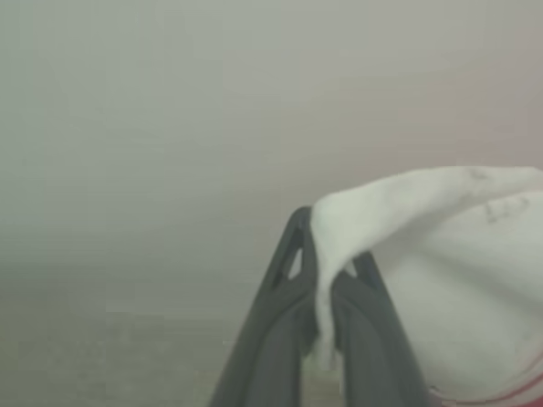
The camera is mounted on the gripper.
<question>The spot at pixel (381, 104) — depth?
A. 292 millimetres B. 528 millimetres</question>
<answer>A.</answer>
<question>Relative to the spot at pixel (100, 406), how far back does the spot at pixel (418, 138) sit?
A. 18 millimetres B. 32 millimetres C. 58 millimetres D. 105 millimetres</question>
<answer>C.</answer>
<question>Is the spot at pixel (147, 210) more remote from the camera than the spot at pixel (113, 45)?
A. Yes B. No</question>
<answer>A.</answer>
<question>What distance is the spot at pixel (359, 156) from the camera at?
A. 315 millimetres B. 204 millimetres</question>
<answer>A.</answer>
